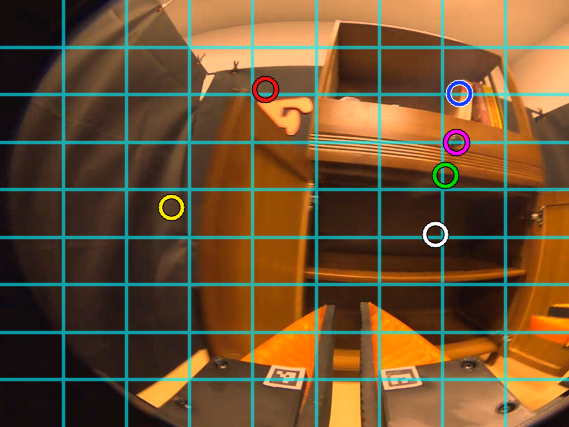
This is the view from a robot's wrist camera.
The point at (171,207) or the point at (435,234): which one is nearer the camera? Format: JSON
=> {"result": "point at (435,234)"}
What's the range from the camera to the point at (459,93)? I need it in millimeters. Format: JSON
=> {"result_mm": 471}
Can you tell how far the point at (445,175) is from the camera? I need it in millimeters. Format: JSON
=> {"result_mm": 353}
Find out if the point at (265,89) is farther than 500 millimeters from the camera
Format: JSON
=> {"result": true}
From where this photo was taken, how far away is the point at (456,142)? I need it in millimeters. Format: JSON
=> {"result_mm": 328}
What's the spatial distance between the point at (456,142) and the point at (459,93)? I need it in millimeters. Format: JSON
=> {"result_mm": 375}
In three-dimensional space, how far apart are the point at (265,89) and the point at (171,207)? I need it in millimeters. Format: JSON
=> {"result_mm": 795}
